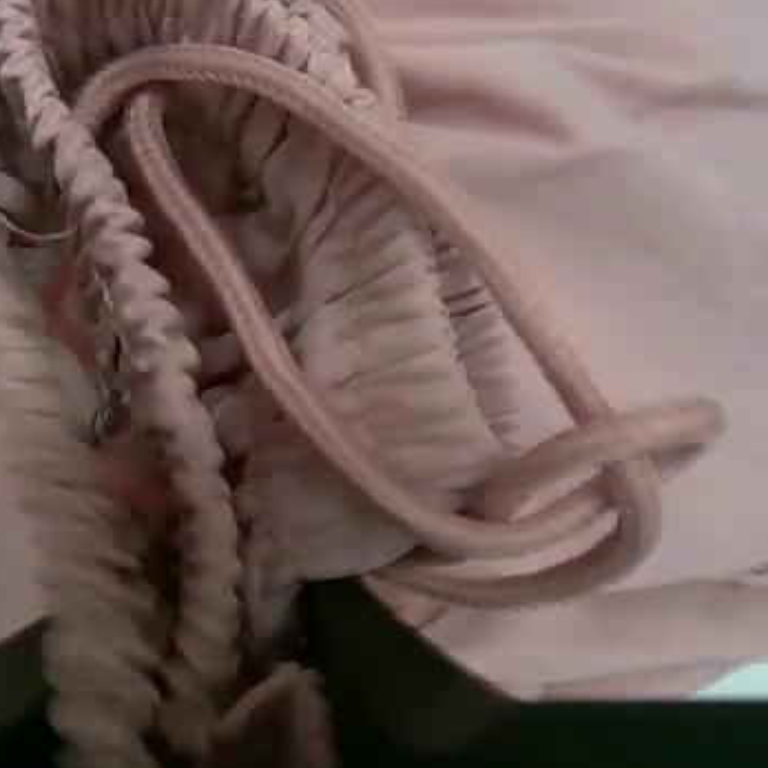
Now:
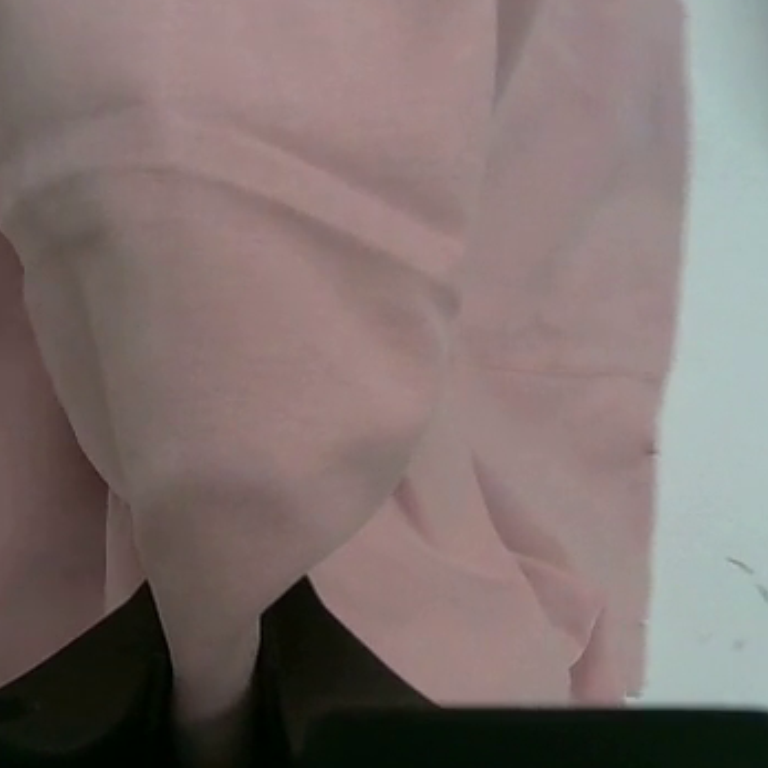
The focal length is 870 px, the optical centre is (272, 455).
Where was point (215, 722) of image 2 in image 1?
on the gripper
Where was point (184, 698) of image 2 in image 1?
on the gripper
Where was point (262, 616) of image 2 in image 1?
on the gripper
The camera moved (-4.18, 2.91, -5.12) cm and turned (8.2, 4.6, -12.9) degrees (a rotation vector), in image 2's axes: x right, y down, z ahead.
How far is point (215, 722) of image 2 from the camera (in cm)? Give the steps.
Match in image 1: it moves with the camera, so can't triangulate
Depth by eye ≈ 9.8 cm
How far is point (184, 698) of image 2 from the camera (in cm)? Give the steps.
Match in image 1: it moves with the camera, so can't triangulate
Depth by eye ≈ 9.4 cm
